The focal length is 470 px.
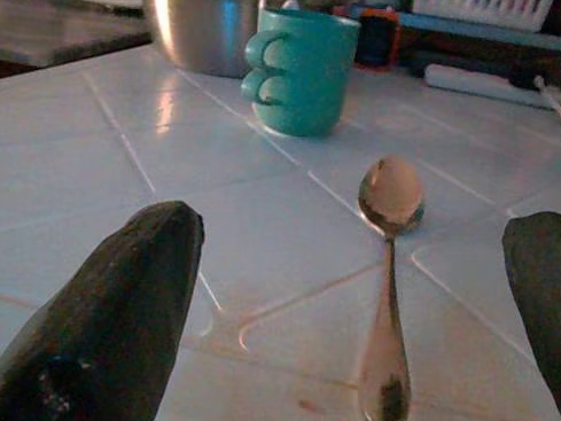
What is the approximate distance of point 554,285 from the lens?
8.0 cm

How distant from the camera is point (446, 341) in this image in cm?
18.0

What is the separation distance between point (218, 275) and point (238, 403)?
0.210 ft

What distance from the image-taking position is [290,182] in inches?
11.46

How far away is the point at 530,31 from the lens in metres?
0.69

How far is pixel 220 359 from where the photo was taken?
16.1 cm

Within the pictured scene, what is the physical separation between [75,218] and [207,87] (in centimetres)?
28.0

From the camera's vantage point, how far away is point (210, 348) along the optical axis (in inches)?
6.48

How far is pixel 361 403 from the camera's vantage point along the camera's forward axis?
0.15 m

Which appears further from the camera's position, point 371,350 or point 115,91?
point 115,91

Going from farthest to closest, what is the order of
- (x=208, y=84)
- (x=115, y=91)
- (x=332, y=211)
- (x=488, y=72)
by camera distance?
(x=488, y=72) > (x=208, y=84) > (x=115, y=91) > (x=332, y=211)

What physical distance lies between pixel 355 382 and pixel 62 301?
11.7 cm

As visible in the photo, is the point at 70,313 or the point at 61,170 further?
the point at 61,170

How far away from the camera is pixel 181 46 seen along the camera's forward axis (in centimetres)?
52.0

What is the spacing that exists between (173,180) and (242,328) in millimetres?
128

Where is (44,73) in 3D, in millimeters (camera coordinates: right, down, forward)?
(-228, -132, 458)

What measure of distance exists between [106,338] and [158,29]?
530 mm

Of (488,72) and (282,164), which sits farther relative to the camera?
(488,72)

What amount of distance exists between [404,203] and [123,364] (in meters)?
0.21

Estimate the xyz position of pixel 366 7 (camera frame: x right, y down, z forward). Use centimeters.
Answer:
(13.4, -31.3, 70.5)

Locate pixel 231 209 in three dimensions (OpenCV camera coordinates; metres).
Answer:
(-0.026, 0.000, 0.253)

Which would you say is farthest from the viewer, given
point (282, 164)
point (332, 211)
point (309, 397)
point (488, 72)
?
point (488, 72)

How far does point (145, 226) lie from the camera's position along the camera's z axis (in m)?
0.08
